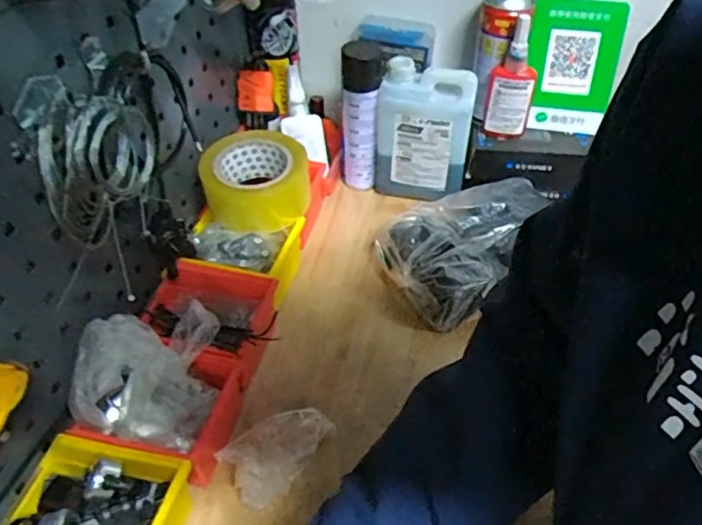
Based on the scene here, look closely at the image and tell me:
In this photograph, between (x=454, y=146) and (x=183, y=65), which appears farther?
(x=454, y=146)

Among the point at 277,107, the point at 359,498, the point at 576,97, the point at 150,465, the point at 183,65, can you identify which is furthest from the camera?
the point at 277,107

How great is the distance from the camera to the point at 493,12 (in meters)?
0.69

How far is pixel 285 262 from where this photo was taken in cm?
65.7

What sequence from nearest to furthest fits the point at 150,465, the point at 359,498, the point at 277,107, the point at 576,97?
the point at 359,498 < the point at 150,465 < the point at 576,97 < the point at 277,107

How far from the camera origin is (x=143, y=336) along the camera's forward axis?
51.4 centimetres

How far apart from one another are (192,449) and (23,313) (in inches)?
6.76

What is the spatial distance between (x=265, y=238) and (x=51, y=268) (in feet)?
0.76

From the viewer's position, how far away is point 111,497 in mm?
462

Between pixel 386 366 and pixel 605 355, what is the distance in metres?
0.38

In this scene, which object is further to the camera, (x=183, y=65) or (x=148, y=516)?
(x=183, y=65)

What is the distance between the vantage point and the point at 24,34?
0.43 m

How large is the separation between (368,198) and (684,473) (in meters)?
0.65

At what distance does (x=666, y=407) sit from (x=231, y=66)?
0.67 m

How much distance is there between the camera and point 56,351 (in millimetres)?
522

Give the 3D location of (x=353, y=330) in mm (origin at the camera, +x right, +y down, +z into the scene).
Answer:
(3, 78, 672)

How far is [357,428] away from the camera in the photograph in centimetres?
57.2

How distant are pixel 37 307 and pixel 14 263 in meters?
0.05

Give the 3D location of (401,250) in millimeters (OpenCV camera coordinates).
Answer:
(58, -13, 673)

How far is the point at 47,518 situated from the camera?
45.9cm

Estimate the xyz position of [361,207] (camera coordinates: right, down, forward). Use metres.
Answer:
(0.016, -0.074, 0.815)

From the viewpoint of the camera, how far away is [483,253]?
2.226ft

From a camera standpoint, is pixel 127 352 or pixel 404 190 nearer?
pixel 127 352
